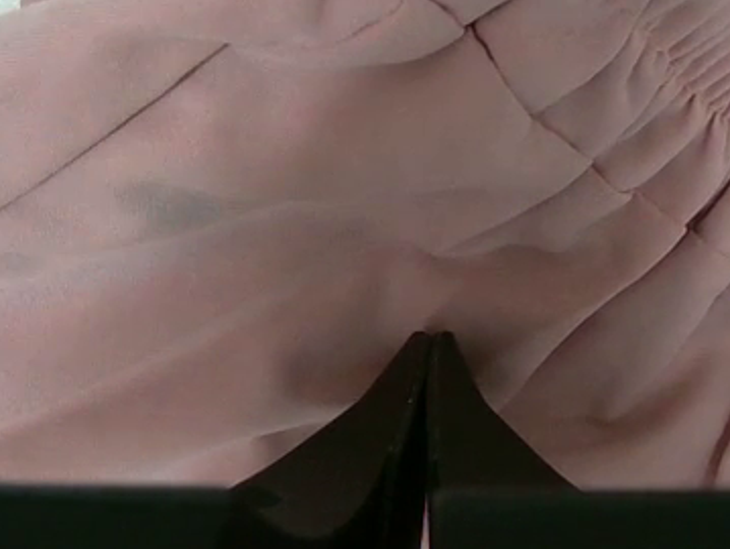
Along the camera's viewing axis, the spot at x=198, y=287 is 13 centimetres out.
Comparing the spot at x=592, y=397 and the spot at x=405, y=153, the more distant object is the spot at x=592, y=397.
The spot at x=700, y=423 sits 14 centimetres from the camera.
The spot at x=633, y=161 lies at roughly 12 centimetres from the camera.
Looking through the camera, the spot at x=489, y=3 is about 10 centimetres away.
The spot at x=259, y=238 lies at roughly 12 centimetres from the camera.
